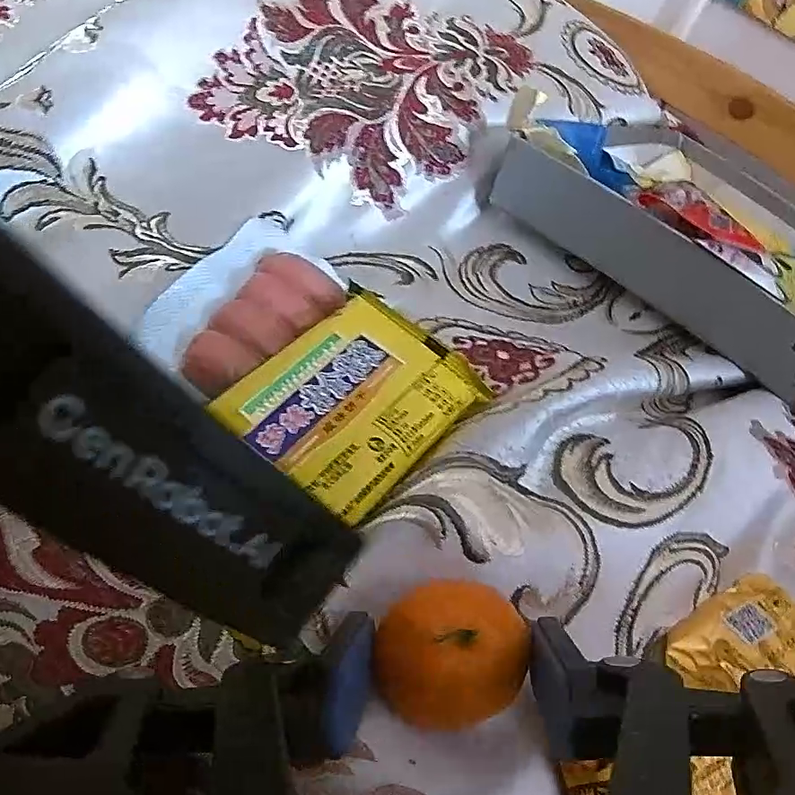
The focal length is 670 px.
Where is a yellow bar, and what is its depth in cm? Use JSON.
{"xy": [347, 402], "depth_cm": 18.7}
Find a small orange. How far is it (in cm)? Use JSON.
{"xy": [452, 645], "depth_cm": 13.6}
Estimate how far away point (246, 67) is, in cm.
26.3
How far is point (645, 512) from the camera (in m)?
0.198
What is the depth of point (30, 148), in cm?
18.1
